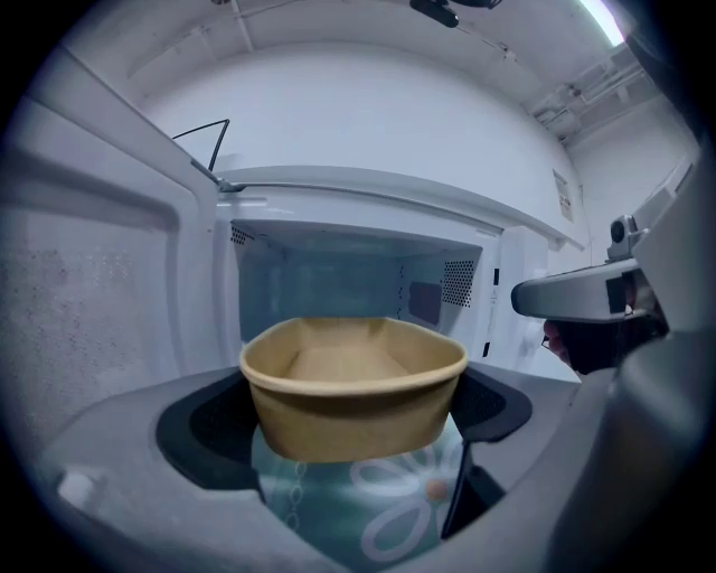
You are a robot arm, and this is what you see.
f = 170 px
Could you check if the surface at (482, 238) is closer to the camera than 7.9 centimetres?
nope

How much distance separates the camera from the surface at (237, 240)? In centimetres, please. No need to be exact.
I'd estimate 14 centimetres.

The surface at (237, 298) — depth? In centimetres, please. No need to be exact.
Close to 15 centimetres.

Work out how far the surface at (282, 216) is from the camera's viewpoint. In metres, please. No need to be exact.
0.13 metres from the camera.

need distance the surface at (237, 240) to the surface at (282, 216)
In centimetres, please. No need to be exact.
I get 5 centimetres.

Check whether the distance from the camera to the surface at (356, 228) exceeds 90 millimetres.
yep

